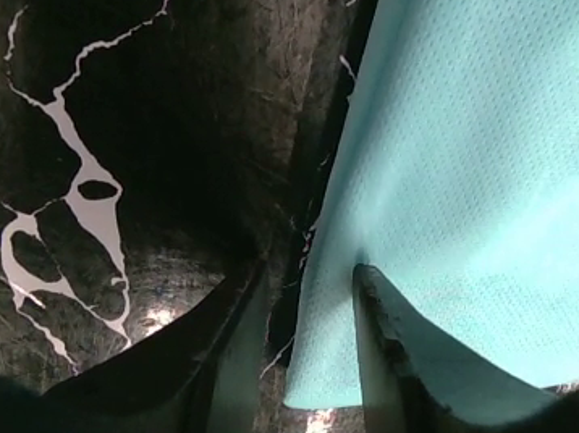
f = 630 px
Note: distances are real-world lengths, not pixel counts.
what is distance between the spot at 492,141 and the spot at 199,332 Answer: Estimated: 7.7 centimetres.
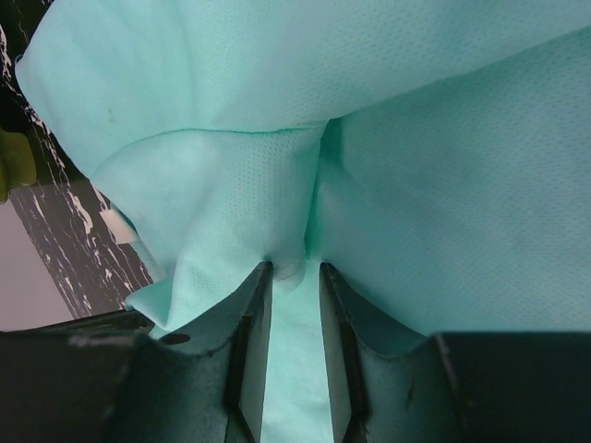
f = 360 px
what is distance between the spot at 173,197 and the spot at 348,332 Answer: Estimated: 13.2 centimetres.
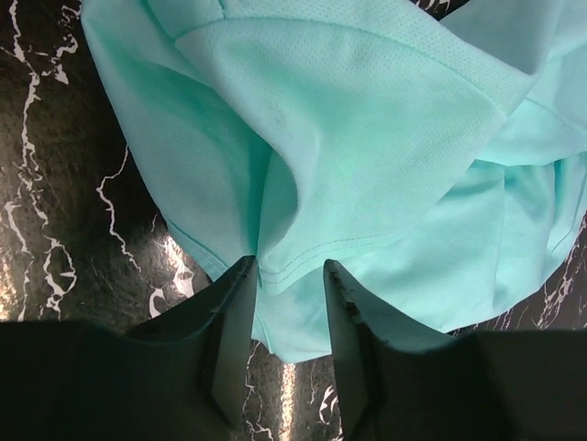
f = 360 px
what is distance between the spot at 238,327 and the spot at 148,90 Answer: Estimated: 9.3 centimetres.
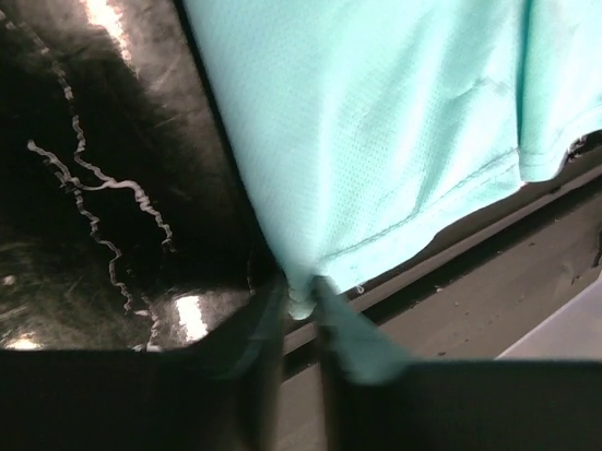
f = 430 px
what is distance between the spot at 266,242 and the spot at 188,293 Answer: Estimated: 2.9 centimetres.
